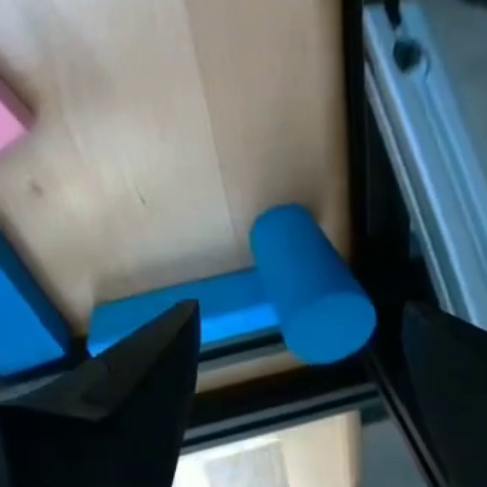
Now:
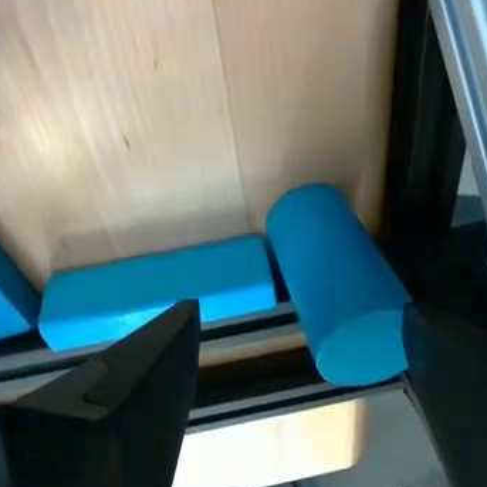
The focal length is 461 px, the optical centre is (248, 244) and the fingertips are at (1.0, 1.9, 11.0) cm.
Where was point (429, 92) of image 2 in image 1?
[372, 148]
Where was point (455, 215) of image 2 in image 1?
[410, 249]
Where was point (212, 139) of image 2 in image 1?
[207, 195]
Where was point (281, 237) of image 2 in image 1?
[261, 250]
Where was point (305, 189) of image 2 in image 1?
[278, 210]
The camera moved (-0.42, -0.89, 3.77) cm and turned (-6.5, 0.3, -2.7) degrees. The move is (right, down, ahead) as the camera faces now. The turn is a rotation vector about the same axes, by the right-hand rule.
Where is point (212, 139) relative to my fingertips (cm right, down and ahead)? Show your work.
In image 1: (207, 195)
Lens distortion: small
Without the rotation = (207, 195) rotated by (6.5, -0.3, 2.7) degrees = (207, 139)
Shift in x = 207 - 212 = -5 px, too small to triangulate
Estimated depth ≈ 14.5 cm
Right of the camera = (x - centre x) · depth / focal length = (212 - 248) · 14.5 / 461 = -1.1 cm
Down from the camera = (y - centre y) · depth / focal length = (139 - 244) · 14.5 / 461 = -3.3 cm
From the fingertips = (right, down, depth) - fingertips = (-1.1, -3.3, 14.5) - (1.0, 1.9, 11.0) = (-2.1, -5.2, 3.5) cm
Between the fingers? no
